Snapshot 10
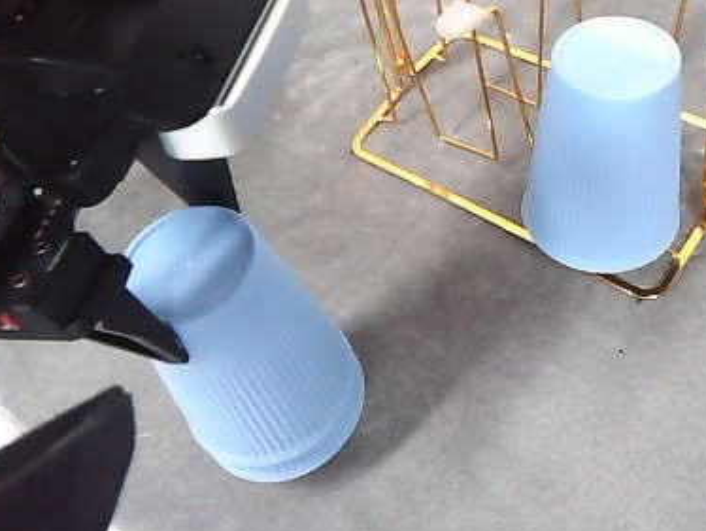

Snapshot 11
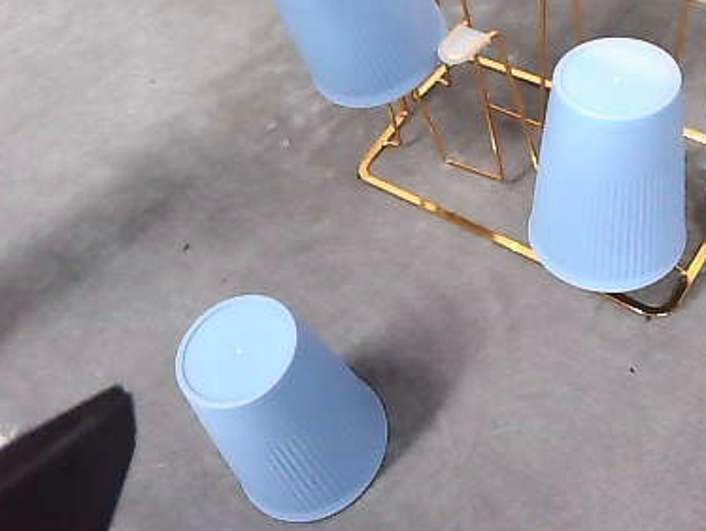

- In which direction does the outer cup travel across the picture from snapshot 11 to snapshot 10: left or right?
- Right
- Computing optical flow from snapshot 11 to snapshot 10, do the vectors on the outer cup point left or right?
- Right
